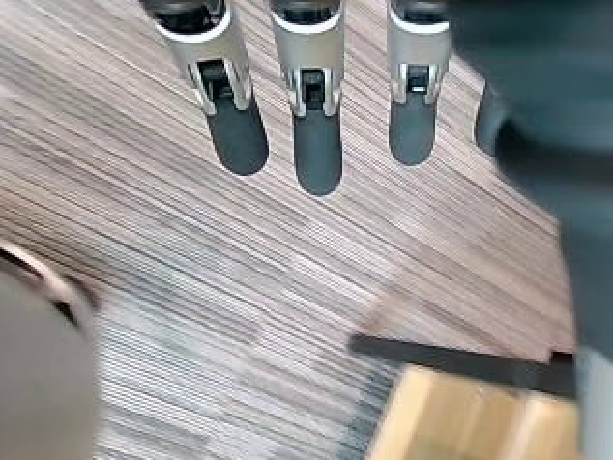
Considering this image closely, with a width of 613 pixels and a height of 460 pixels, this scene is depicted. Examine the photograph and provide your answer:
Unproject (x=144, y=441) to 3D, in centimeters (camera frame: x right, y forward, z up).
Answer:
(-14.3, 51.7, -18.8)

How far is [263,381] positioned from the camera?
0.56 metres

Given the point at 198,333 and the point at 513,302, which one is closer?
the point at 198,333

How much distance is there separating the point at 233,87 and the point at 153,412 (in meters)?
0.43

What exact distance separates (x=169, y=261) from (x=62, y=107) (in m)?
0.16

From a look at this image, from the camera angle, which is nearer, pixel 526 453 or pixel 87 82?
pixel 526 453

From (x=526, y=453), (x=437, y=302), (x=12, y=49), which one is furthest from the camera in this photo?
(x=437, y=302)

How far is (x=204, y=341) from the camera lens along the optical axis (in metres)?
0.54

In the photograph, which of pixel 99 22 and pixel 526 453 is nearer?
pixel 526 453

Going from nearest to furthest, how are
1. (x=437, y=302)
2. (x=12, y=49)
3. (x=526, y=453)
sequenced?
1. (x=526, y=453)
2. (x=12, y=49)
3. (x=437, y=302)

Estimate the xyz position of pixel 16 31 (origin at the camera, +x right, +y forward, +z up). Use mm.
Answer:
(-234, 503, 160)

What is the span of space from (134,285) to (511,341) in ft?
1.45

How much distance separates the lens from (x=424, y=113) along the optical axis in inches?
6.77

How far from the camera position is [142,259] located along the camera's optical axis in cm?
52.7

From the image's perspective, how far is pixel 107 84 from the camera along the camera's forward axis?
0.53m

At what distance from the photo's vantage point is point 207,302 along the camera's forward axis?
548 millimetres

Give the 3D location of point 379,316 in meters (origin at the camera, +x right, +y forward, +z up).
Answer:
(0.082, 0.621, -0.093)

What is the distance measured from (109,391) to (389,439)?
0.25 metres

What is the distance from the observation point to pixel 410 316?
0.64m

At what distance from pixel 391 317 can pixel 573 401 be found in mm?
304

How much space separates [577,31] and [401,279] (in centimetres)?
59.9

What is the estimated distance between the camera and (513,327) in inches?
27.13

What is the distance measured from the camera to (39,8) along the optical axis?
0.51 meters
